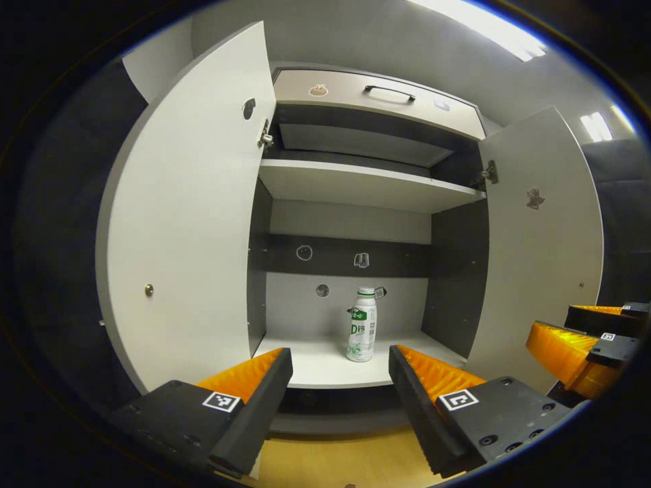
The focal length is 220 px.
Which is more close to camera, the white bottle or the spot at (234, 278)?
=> The spot at (234, 278)
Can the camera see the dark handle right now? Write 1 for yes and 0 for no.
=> 1
